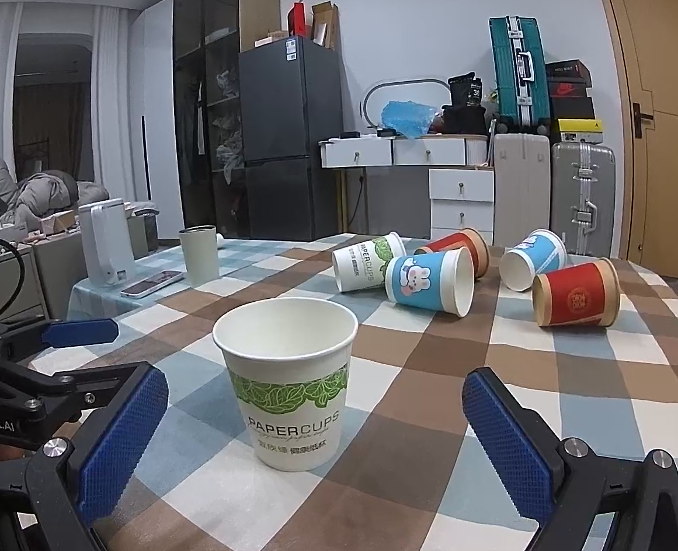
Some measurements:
**Question:** I'd like the distance from the camera to the white appliance near (105, 242).
**Answer:** about 77.0 centimetres

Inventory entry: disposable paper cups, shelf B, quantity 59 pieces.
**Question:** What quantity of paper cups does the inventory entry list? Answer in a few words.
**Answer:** 59 pieces

**Question:** The phone near (152, 285) — depth?
**Answer:** about 78.2 centimetres

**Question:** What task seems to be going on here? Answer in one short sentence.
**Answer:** The gripper seems to be about to pick up a paper cup from the table.

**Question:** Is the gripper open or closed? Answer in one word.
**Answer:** Open

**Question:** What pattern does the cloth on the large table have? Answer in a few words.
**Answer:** Checks in brown, white and blue

**Question:** So how far away from us is pixel (454, 177) in this picture?
**Answer:** about 175.5 centimetres

